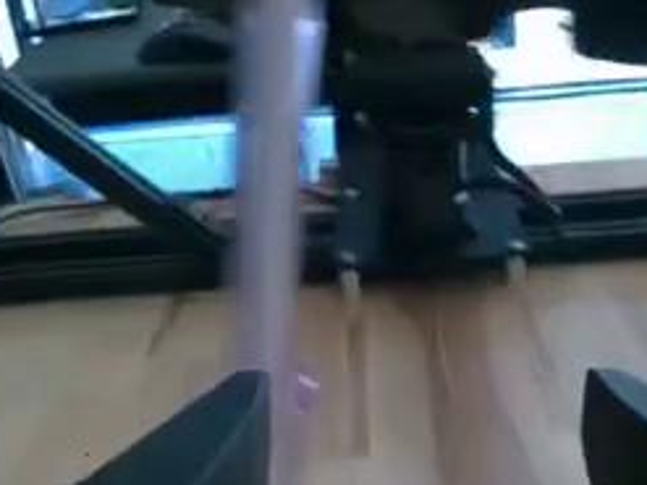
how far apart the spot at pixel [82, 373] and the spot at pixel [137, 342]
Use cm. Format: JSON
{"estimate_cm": 3.9}
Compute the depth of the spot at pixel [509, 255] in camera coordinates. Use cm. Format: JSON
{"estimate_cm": 52.6}
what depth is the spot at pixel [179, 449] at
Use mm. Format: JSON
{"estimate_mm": 81}
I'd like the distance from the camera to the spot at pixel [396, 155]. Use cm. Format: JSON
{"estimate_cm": 54.8}
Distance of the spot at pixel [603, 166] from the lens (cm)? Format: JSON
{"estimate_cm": 66.8}
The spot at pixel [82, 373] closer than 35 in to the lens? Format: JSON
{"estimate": true}
